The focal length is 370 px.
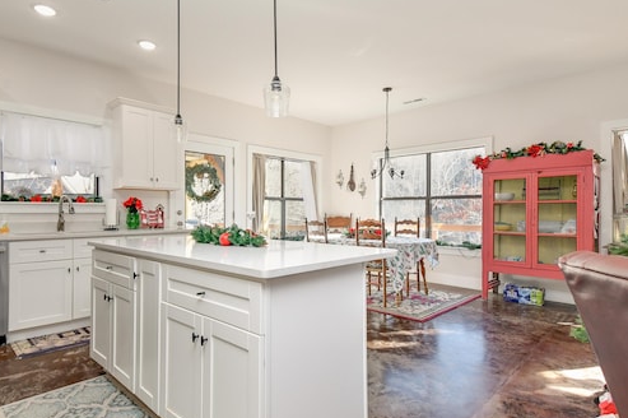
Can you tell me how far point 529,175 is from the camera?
4535 mm

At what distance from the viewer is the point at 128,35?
3402 millimetres

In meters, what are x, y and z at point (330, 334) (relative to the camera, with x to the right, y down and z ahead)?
(0.07, 0.55, 1.63)

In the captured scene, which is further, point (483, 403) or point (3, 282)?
point (3, 282)

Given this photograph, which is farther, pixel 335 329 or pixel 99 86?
pixel 99 86

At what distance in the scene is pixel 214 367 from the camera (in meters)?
1.55

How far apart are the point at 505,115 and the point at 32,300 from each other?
19.0ft

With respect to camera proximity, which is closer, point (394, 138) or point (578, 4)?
point (578, 4)

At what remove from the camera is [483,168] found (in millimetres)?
4862

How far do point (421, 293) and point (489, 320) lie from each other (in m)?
1.14

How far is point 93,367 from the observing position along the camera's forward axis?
270 centimetres

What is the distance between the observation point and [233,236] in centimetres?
221

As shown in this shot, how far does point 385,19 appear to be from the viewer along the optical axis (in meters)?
3.22

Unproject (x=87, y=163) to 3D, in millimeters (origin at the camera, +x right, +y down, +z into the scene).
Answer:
(-2546, -508, 4060)

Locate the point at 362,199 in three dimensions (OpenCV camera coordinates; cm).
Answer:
(86, -17, 670)

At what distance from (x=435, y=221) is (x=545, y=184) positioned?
5.55ft

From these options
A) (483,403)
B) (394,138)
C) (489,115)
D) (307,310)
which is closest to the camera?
(307,310)

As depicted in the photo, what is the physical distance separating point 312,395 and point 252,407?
0.27 metres

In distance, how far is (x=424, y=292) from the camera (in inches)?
197

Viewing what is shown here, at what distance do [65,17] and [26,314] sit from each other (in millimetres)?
2605

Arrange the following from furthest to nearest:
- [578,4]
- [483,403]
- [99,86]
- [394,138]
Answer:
[394,138], [99,86], [578,4], [483,403]

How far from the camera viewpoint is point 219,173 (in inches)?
209

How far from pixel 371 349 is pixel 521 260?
2657mm
